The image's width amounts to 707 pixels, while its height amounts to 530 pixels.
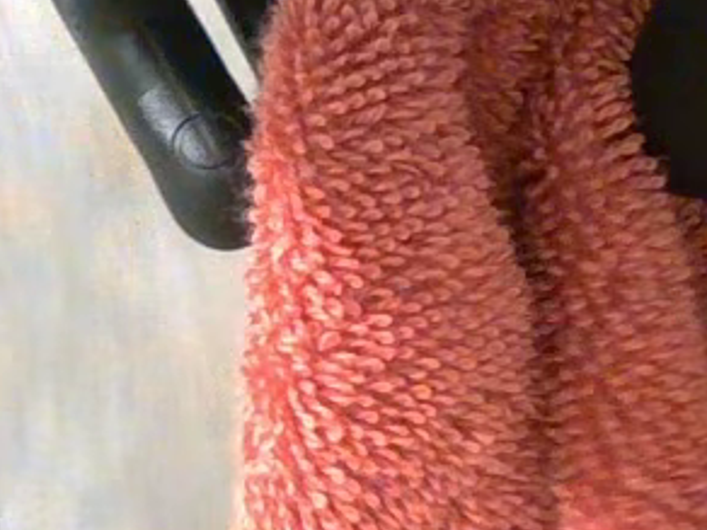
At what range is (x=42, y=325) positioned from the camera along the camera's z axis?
52.6cm

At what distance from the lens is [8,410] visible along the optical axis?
52.4 cm

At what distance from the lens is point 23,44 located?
0.53 metres

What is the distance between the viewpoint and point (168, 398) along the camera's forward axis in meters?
0.52

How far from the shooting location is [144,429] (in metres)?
0.52

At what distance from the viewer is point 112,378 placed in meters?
0.52

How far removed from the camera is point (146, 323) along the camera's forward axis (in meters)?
0.53

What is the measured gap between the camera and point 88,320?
0.53m
